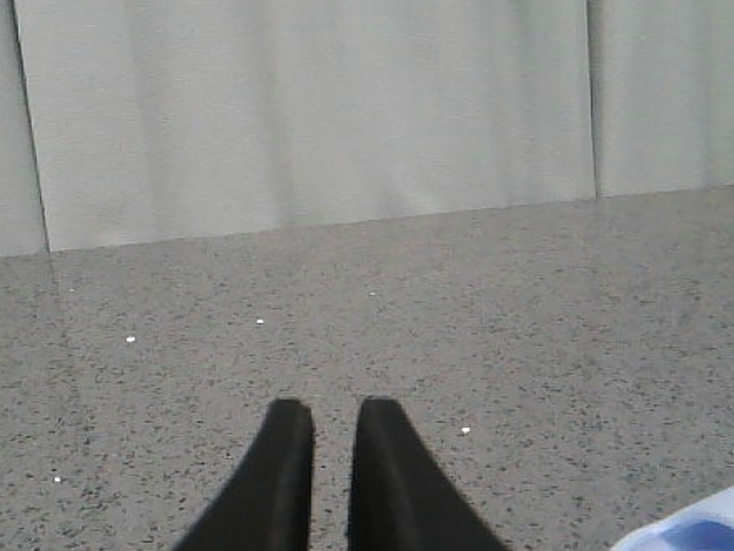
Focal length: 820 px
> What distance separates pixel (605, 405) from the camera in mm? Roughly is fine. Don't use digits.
three hundred fifty-eight millimetres
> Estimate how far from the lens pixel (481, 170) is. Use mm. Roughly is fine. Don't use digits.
six hundred thirty-seven millimetres
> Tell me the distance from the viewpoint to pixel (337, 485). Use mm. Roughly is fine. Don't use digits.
three hundred fifteen millimetres
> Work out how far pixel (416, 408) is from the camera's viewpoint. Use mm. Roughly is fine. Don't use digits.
three hundred sixty-four millimetres
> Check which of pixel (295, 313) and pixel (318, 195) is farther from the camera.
pixel (318, 195)
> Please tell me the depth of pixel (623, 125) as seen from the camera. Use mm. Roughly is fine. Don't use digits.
six hundred thirty-eight millimetres
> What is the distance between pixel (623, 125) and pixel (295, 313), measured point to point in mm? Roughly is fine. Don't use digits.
three hundred twenty-three millimetres
